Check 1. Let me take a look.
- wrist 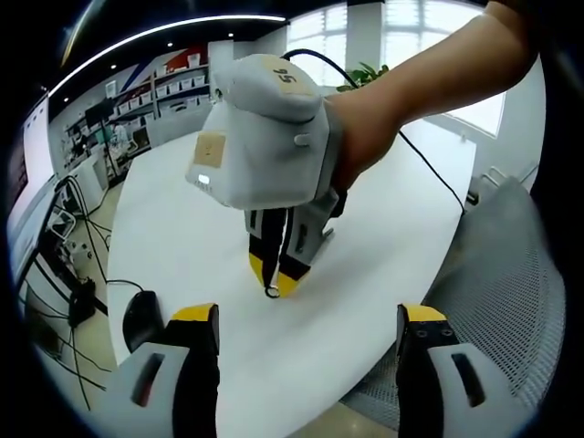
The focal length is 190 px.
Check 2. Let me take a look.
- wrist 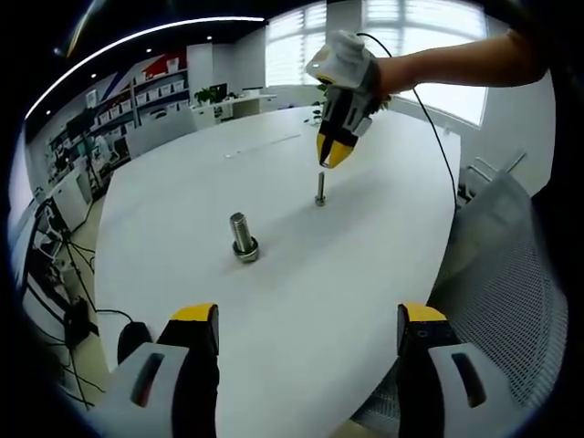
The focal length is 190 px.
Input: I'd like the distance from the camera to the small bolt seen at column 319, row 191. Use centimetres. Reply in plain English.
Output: The small bolt seen at column 319, row 191 sits about 34.2 cm away.
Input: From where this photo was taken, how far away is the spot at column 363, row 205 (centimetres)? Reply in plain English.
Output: About 35.0 cm.
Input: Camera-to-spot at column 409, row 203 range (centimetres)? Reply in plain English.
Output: Estimated at 36.3 cm.
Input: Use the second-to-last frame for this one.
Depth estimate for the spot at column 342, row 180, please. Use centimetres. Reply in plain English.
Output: Its depth is about 13.1 cm.
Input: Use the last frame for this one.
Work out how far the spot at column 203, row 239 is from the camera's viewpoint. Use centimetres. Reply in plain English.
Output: Roughly 28.0 cm.
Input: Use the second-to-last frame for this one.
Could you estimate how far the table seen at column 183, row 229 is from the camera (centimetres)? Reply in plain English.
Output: That's 29.4 cm.
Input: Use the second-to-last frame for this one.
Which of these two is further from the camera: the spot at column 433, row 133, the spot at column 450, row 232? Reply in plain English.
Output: The spot at column 433, row 133 is further away.
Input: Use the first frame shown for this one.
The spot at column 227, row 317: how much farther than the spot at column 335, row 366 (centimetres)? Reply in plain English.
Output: Just about 3.8 cm.
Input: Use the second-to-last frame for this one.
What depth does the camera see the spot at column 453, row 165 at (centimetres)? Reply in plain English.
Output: Somewhere near 57.7 cm.
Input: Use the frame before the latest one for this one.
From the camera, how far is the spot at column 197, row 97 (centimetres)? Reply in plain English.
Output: The camera is 328.9 cm from the spot at column 197, row 97.
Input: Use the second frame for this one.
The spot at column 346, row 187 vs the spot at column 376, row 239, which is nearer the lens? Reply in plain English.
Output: The spot at column 376, row 239, it seems.
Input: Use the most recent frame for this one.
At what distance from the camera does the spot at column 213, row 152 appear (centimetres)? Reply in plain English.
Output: 57.8 cm, roughly.
